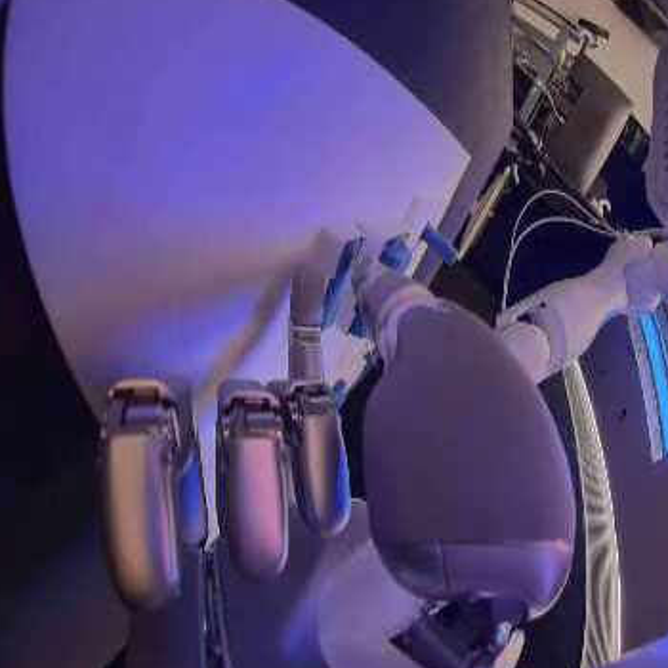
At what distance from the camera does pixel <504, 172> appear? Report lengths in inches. 47 in
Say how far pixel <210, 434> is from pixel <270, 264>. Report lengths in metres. 0.09 m
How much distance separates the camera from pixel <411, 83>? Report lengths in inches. 4 in
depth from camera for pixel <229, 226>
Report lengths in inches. 3 in
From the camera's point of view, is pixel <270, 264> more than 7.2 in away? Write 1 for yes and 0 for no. 0
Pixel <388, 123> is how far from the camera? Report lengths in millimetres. 119 mm
